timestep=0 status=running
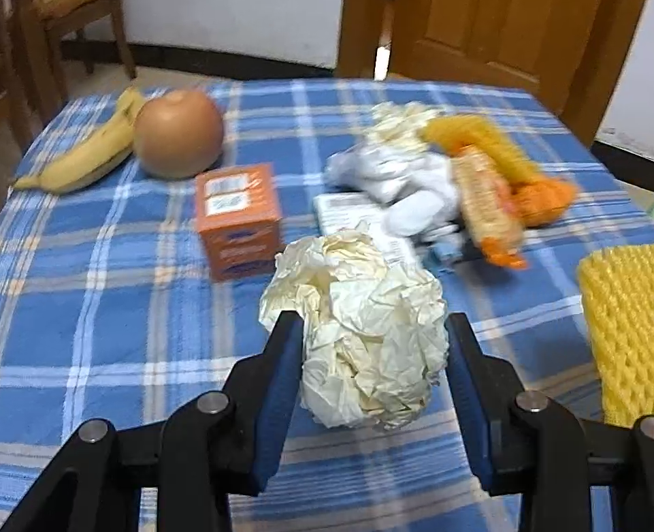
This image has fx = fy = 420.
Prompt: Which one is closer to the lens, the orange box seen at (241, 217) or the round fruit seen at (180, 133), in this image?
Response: The orange box

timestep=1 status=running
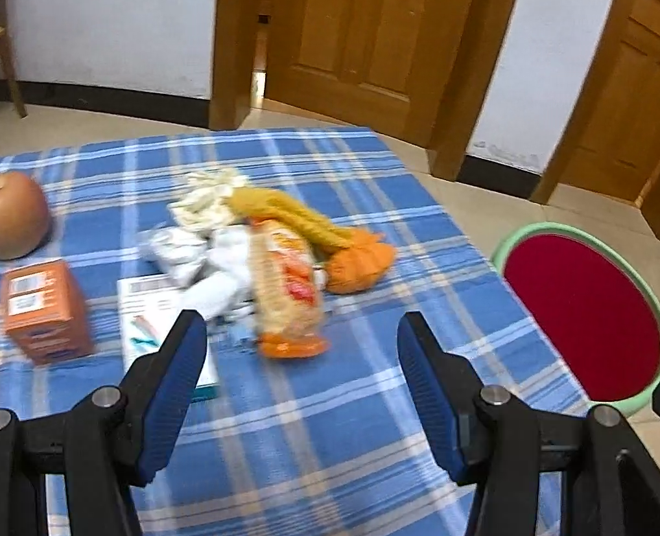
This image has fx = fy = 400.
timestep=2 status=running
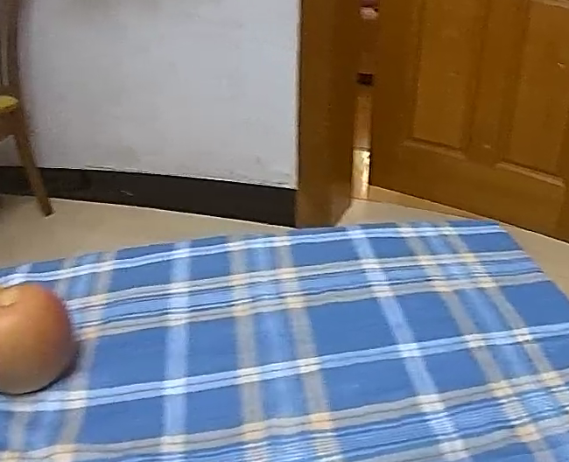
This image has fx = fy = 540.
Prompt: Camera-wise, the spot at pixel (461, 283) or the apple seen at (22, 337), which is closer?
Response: The apple seen at (22, 337)

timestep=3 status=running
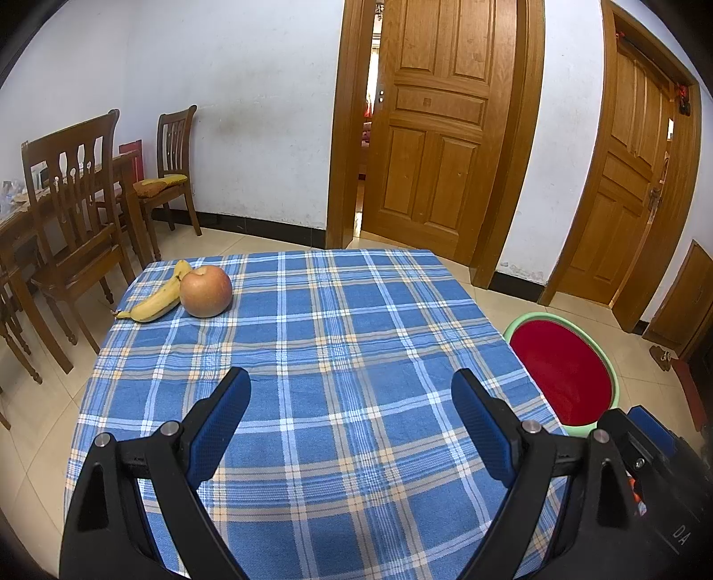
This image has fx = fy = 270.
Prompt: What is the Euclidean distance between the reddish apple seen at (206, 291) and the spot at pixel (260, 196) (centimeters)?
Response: 145 centimetres

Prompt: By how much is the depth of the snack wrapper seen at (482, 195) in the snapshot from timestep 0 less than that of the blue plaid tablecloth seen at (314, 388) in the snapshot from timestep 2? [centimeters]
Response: 7 centimetres

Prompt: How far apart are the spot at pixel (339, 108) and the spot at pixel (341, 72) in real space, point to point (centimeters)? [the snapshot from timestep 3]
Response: 20 centimetres

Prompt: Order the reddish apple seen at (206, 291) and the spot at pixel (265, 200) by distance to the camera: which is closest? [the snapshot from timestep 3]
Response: The reddish apple seen at (206, 291)

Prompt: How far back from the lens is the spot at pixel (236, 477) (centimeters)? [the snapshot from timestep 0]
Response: 7 centimetres

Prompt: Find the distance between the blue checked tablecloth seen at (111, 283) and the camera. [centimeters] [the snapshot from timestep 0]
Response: 24 centimetres

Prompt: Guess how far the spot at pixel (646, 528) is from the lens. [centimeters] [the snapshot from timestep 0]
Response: 4 centimetres

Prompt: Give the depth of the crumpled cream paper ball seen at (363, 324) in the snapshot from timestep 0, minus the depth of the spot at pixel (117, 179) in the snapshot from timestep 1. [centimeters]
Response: -23 centimetres

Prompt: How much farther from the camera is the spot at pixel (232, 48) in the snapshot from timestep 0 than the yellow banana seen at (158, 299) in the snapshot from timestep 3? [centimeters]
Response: 120 centimetres

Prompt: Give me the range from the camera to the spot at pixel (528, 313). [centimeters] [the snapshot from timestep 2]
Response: 37 centimetres

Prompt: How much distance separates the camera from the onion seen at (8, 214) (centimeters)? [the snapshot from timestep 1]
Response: 22 centimetres

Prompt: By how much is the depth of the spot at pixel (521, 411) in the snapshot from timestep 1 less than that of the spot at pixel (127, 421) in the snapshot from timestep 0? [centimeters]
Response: 11 centimetres

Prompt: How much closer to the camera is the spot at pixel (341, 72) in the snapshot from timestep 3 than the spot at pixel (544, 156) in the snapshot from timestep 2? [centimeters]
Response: 48 centimetres

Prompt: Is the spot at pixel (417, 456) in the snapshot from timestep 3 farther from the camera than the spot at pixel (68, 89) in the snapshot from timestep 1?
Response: No

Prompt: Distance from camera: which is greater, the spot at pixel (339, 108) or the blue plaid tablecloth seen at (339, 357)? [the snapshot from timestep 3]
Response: The spot at pixel (339, 108)

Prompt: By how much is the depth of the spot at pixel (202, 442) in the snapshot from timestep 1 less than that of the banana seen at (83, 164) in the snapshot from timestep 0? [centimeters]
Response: 8 centimetres

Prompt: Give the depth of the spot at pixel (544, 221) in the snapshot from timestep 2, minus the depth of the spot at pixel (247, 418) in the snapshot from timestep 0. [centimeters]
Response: 146 centimetres

